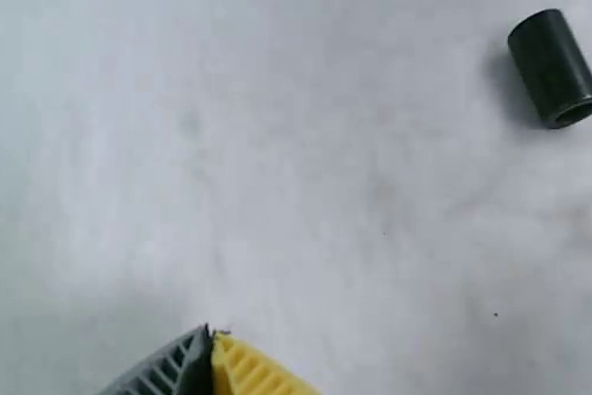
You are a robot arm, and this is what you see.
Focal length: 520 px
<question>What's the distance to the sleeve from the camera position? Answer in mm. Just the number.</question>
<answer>167</answer>
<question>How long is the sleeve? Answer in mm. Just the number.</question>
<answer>38</answer>
